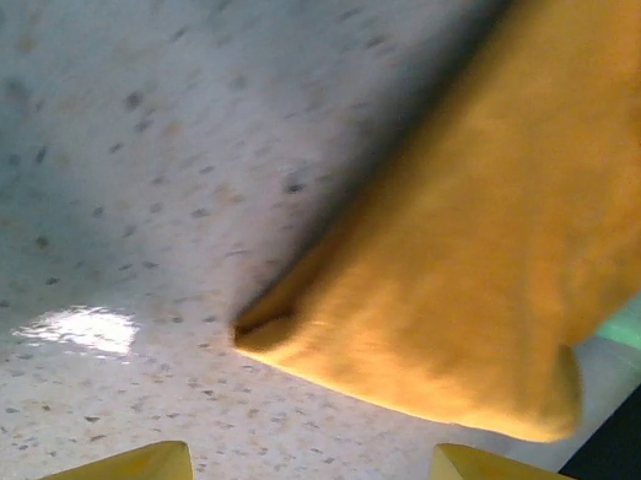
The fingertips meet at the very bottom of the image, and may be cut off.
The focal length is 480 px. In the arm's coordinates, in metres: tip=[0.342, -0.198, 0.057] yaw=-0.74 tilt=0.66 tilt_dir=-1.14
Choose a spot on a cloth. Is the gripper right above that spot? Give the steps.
Cloth: pixel (463, 280)
Spot straight below the gripper: (209, 336)
Offset right in the image ~ 0.071 m
Offset up in the image ~ -0.003 m
Image right, in the arm's axes = (cos(yaw), sin(yaw)) = (cos(-0.74), sin(-0.74)) = (0.738, -0.674)
Image up, in the arm's axes = (-sin(yaw), cos(yaw)) = (0.674, 0.738)
Move = offset right * image right + offset up * image up = 0.071 * (0.738, -0.674) + (-0.003) * (0.674, 0.738) = (0.050, -0.050) m
Target = tip + move = (0.342, -0.198) + (0.050, -0.050) = (0.392, -0.248) m
Distance to move = sqrt(0.050**2 + (-0.050)**2) = 0.071 m
Lined up (within 0.02 m)? 0.071 >= 0.02, so no
